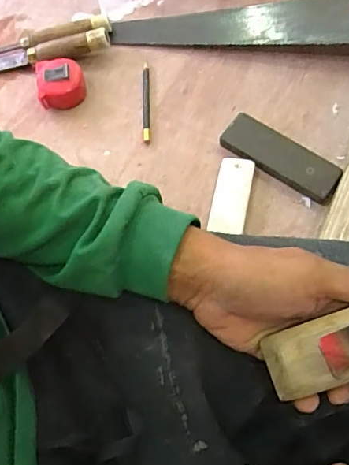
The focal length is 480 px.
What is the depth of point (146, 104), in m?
0.651
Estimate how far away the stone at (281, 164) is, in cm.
60.1
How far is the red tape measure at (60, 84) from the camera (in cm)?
65.9
